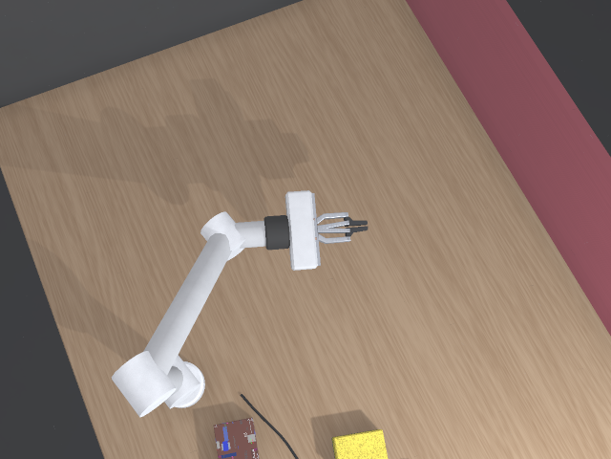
Looking through the camera, pixel 565,270 is about 1.19 meters away.
The z-distance from the camera to pixel 197,370 is 1.05 meters.
Measured from the camera, pixel 357,434 is 1.03 meters away.
The depth of pixel 307,223 is 1.06 meters.
As the crow flies, pixel 307,223 to pixel 434,436 is 0.44 meters.
